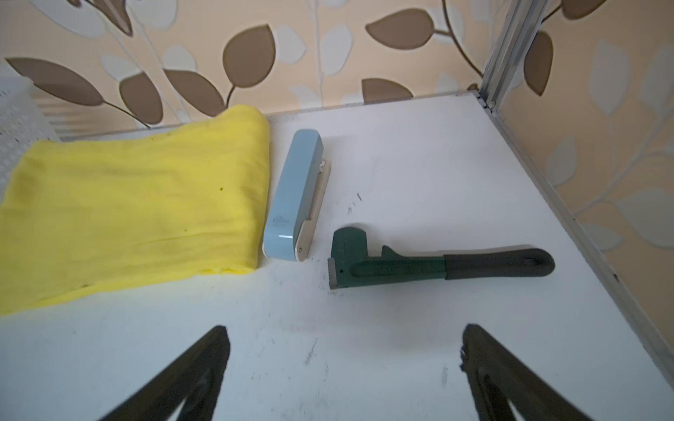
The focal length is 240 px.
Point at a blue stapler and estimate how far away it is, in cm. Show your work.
Location: (305, 173)
Endpoints: (281, 258), (315, 130)
Apparent size = √((315 - 281)² + (258 - 130)²) = 132 px
Actual size ≈ 14.8 cm
Distance = focal length × actual size / apparent size = 240 × 14.8 / 132 = 26.9 cm
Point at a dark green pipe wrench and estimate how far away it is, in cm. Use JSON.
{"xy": [354, 269], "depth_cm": 23.6}
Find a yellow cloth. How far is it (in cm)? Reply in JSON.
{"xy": [120, 214], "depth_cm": 29.7}
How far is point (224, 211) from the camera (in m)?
0.283
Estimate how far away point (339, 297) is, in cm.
24.0
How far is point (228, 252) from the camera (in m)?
0.241
